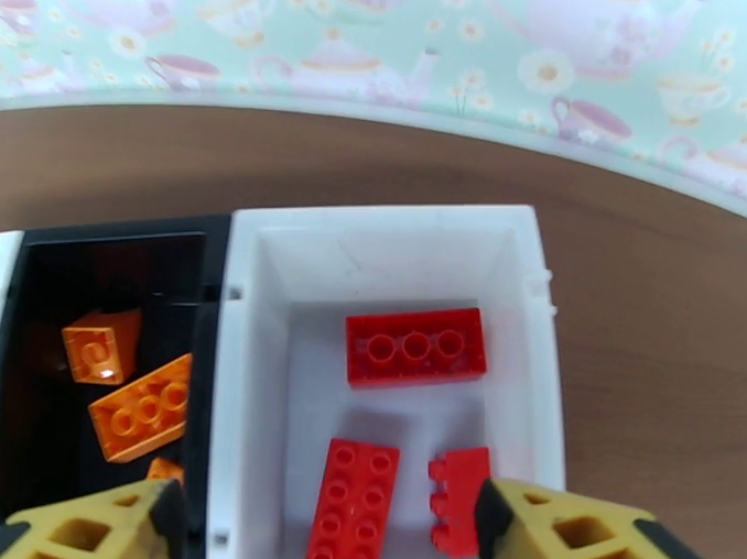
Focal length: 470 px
To push the orange lego at column 142, row 416 off the farther of the photo's left and right edges, which side of it do I poke, left or right?
left

I want a half-size crop that excludes the orange lego at column 142, row 416. Which half do I discard, left or right?
left

